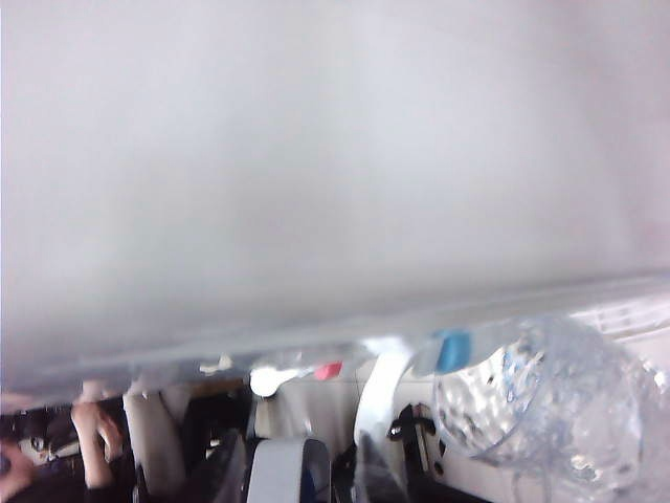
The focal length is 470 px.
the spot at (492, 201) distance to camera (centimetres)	9
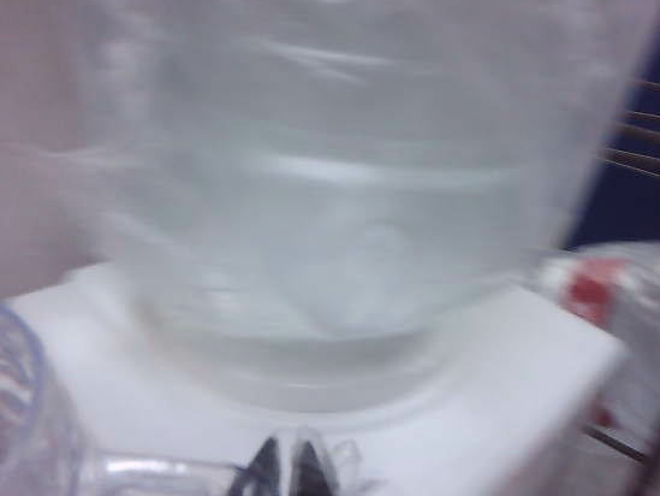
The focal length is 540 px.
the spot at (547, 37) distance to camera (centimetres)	17
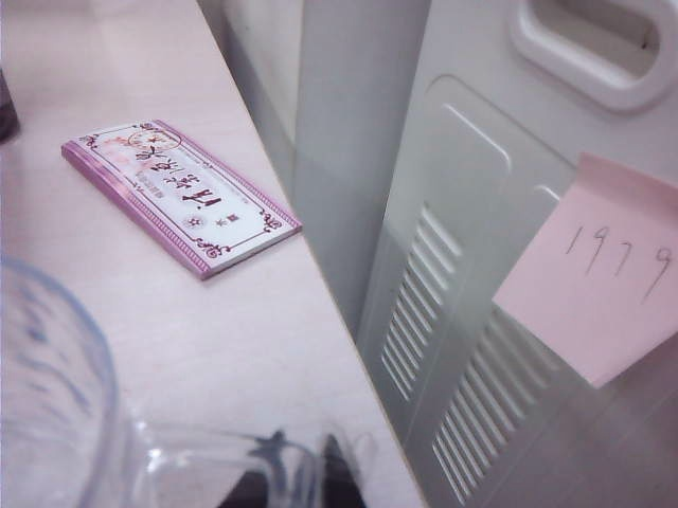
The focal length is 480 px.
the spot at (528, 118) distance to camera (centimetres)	23
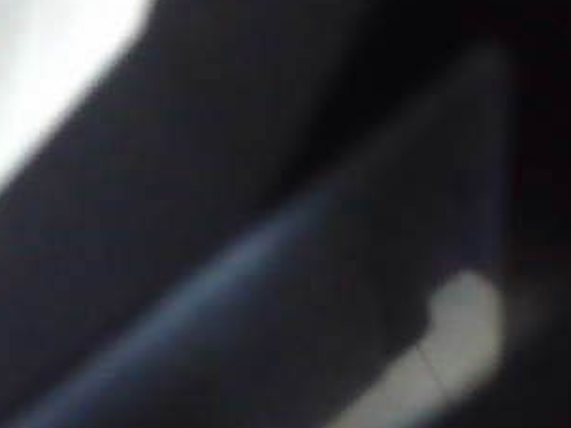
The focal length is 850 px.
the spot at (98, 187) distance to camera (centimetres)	4
